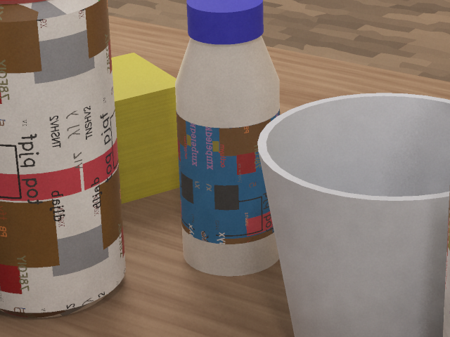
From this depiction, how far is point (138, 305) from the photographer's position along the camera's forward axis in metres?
0.54

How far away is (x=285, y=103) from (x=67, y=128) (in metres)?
0.25

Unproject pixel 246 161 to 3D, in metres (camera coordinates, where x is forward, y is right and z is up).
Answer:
(0.542, 0.009, 0.003)

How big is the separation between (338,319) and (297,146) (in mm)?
71

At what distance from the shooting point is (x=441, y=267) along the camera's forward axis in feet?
1.47

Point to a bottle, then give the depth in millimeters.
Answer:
[225, 138], 537 millimeters

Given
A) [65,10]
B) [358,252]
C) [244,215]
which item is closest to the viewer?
[358,252]

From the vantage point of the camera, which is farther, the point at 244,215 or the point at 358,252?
the point at 244,215

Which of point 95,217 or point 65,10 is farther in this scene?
point 95,217

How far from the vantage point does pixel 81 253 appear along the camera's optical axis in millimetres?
525

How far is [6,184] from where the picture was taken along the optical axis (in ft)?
1.66

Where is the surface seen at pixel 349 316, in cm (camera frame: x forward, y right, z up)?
(46.1, 4.2, -5.0)

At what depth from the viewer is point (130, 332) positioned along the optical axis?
52.6 centimetres

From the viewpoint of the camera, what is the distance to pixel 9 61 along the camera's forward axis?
0.48 metres

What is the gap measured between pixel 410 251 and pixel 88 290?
0.15 metres

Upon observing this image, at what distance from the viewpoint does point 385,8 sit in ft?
12.07

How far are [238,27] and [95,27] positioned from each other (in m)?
0.06

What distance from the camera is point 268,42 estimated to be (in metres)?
3.46
